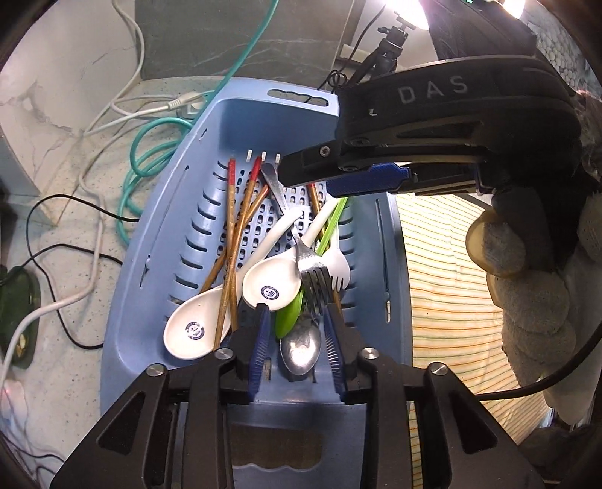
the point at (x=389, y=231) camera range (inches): 6
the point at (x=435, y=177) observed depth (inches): 5
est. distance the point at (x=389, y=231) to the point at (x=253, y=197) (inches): 6
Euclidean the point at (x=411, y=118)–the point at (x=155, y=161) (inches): 11
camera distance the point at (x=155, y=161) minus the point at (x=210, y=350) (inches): 3
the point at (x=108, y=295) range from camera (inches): 7
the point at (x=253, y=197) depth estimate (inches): 9
